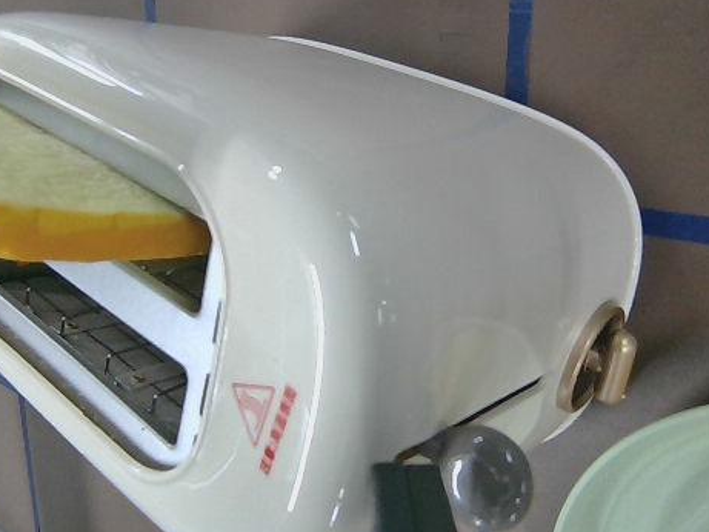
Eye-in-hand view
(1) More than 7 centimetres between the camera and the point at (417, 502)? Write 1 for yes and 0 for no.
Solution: 1
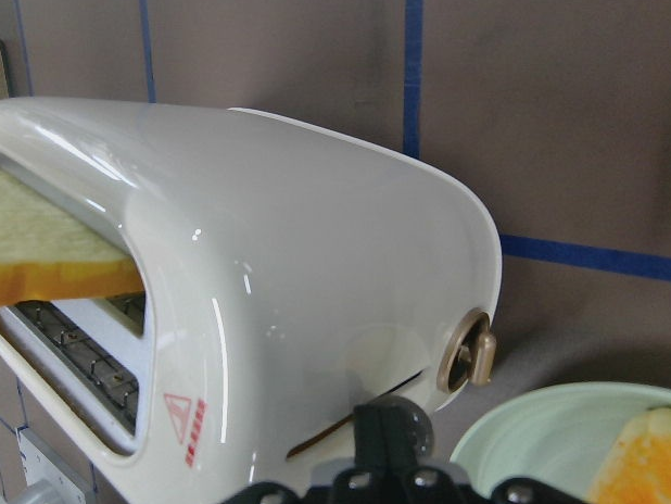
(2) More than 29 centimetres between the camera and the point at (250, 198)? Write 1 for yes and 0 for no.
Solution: 0
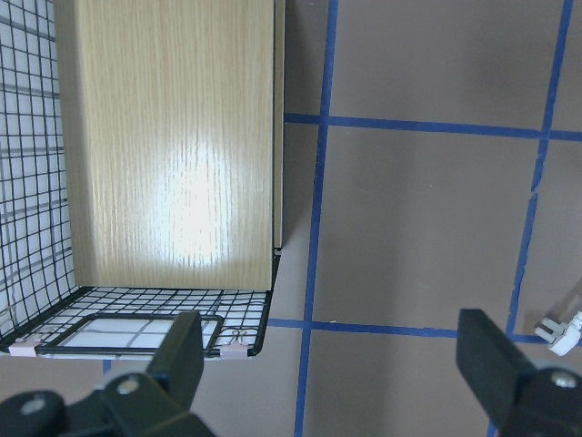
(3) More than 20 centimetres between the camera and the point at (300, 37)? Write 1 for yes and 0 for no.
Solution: 1
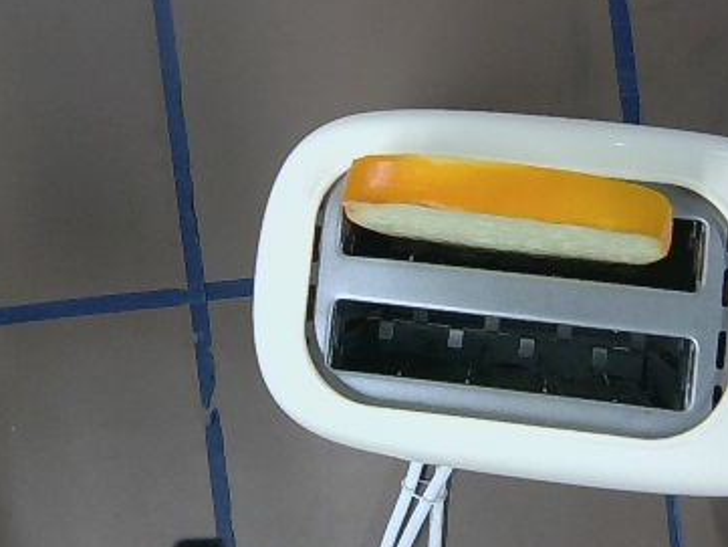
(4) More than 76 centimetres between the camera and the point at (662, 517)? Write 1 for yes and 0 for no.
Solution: 0
